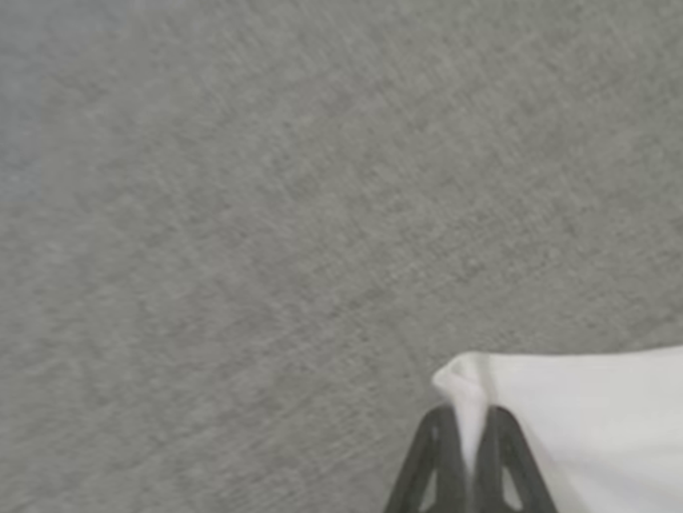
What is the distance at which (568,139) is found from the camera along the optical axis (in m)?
0.113

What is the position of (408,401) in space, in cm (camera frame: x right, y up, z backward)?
(1.1, -2.3, -10.4)

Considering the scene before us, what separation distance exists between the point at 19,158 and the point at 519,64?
8.9 cm

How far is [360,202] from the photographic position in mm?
115

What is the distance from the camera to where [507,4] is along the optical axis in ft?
0.405

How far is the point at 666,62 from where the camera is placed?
115 mm

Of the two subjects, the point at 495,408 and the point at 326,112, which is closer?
the point at 495,408

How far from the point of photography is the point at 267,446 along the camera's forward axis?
106mm

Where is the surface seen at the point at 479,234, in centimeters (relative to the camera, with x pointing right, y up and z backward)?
(2.3, 0.4, -11.0)

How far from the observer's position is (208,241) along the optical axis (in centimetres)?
11.7

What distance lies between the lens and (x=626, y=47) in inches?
4.62

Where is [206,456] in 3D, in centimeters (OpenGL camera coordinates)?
(-2.2, -3.2, -10.7)

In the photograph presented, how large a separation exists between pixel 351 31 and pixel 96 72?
4.6 centimetres

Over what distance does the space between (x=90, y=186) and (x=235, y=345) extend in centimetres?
3.8

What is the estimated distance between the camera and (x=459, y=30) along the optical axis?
0.404 feet

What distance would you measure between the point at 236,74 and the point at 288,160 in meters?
0.019

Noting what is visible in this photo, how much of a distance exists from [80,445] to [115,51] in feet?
0.230

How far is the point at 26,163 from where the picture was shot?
128mm

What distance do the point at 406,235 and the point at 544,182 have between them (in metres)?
0.026
